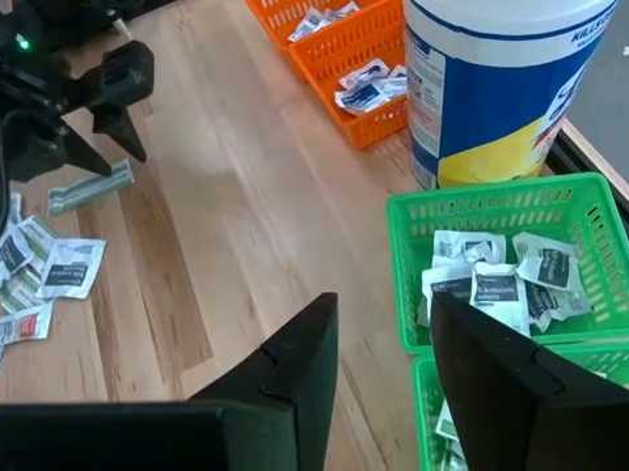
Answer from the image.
### If you ran np.flipud on the photo, which side would the white printed packet located at <72, 266> appear on, right or left?
Left.

### Should the gripper head right in the camera's view if it wants to get sideways closer to the white printed packet located at <72, 266>?
No.

